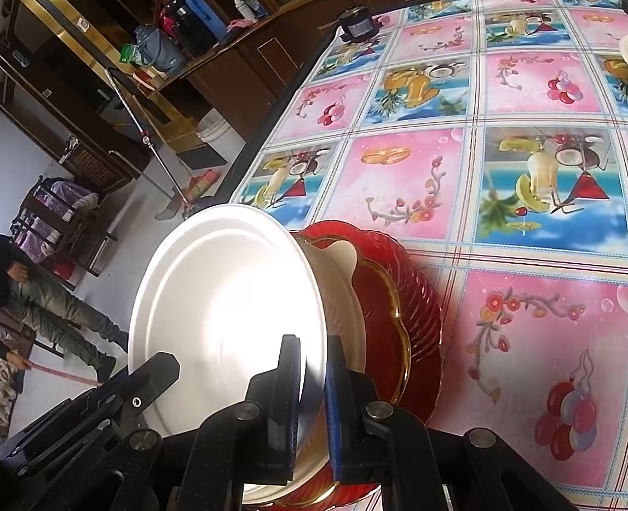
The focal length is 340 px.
**Question:** How far apart are the red scalloped plate at column 413, row 319 and the table at column 545, row 319 in real space, point to point? [inches] Answer in a sentence.
**Answer:** A string stretched from the red scalloped plate at column 413, row 319 to the table at column 545, row 319 would measure 3.9 inches.

**Question:** am i right that the table at column 545, row 319 is further from camera than the point at column 87, row 212
**Answer:** no

**Question:** The red scalloped plate at column 413, row 319: less than 3 inches from camera?
**Answer:** no

**Question:** I'm trying to tell which is farther from the camera, the white foam plate at column 222, row 307 or the point at column 57, row 234. Answer in a sentence.
**Answer:** Comparing the point at column 57, row 234 and the white foam plate at column 222, row 307, the more distant object is the point at column 57, row 234.

